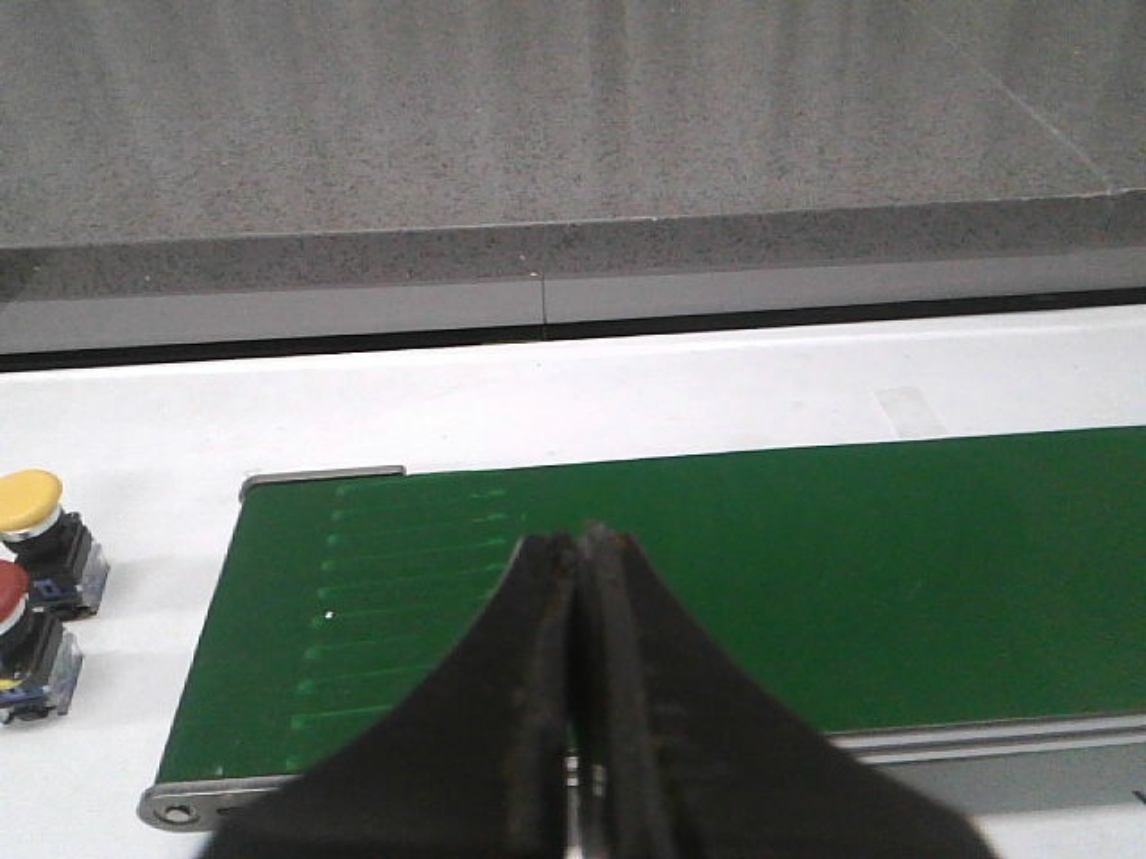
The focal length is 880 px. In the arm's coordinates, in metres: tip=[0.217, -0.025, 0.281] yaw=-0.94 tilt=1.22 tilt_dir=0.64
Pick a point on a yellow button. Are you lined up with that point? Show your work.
Yellow button: at (29, 493)
Where the gripper would land if it went straight down: below the image
Error right in the image: about -0.250 m
Error up in the image: about 0.221 m
Image right, in the arm's axes = (cos(yaw), sin(yaw)) = (cos(-0.94), sin(-0.94)) = (0.590, -0.808)
Image up, in the arm's axes = (-sin(yaw), cos(yaw)) = (0.808, 0.590)
Move = error right * image right + error up * image up = -0.250 * (0.590, -0.808) + 0.221 * (0.808, 0.590) = (0.031, 0.332) m
Goal = tip + move = (0.217, -0.025) + (0.031, 0.332) = (0.248, 0.307) m
Length of the move = sqrt(0.031^2 + 0.332^2) = 0.333 m
Lined up (within 0.02 m)? 0.333 >= 0.02, so no
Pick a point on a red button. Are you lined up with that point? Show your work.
Red button: at (13, 580)
Where the gripper would land if it went straight down: below the image
Error right in the image: about -0.233 m
Error up in the image: about 0.170 m
Image right, in the arm's axes = (cos(yaw), sin(yaw)) = (cos(-0.94), sin(-0.94)) = (0.590, -0.808)
Image up, in the arm's axes = (-sin(yaw), cos(yaw)) = (0.808, 0.590)
Move = error right * image right + error up * image up = -0.233 * (0.590, -0.808) + 0.170 * (0.808, 0.590) = (0.000, 0.289) m
Goal = tip + move = (0.217, -0.025) + (0.000, 0.289) = (0.217, 0.264) m
Length of the move = sqrt(0.000^2 + 0.289^2) = 0.289 m
Lined up (within 0.02 m)? 0.289 >= 0.02, so no
